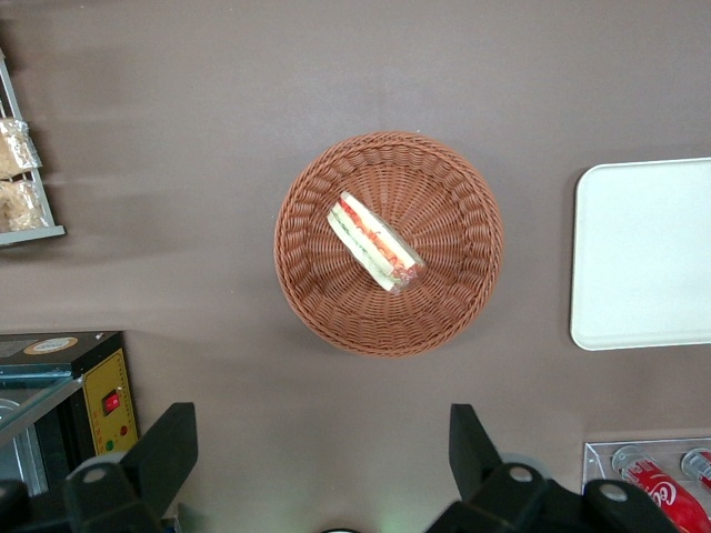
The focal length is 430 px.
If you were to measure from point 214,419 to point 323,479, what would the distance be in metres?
0.197

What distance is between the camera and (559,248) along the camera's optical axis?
60.4 cm

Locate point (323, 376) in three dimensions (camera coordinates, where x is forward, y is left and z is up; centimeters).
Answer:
(64.8, 5.2, -15.8)

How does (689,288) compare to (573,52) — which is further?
(689,288)

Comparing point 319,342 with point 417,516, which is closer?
point 319,342

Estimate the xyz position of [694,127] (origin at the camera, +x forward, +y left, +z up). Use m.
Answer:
(0.568, -0.446, 0.192)

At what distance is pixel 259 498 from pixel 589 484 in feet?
2.315

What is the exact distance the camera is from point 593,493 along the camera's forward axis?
0.313ft

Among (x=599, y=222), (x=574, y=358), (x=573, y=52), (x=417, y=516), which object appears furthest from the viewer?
(x=417, y=516)

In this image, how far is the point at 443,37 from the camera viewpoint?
0.548 metres

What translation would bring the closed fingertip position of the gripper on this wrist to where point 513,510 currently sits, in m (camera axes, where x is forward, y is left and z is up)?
(-0.073, -0.045, 0.002)

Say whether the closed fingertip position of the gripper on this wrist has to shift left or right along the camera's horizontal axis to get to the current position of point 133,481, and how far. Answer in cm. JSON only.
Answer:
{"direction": "left", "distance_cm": 4.6}

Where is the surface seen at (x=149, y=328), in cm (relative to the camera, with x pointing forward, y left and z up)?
(63.4, 30.9, -8.2)

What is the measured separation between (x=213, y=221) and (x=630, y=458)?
0.713 m

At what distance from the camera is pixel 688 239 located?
59.9 cm

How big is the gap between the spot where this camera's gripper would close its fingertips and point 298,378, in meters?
0.504

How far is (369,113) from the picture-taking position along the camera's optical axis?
0.568m

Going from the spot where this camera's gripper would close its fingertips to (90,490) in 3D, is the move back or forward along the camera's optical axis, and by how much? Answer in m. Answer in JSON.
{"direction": "back", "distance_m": 0.064}

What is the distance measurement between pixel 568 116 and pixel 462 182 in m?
0.175

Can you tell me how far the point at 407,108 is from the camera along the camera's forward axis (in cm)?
56.7

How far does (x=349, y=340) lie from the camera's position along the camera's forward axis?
58.8cm

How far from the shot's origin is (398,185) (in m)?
0.574

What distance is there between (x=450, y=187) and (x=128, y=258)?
0.461 metres

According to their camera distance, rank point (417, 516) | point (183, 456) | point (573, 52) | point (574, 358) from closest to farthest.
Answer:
point (183, 456), point (573, 52), point (574, 358), point (417, 516)

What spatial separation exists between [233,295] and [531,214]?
0.436 meters

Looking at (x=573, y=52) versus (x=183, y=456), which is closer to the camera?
(x=183, y=456)

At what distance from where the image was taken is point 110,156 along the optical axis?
1.910 ft
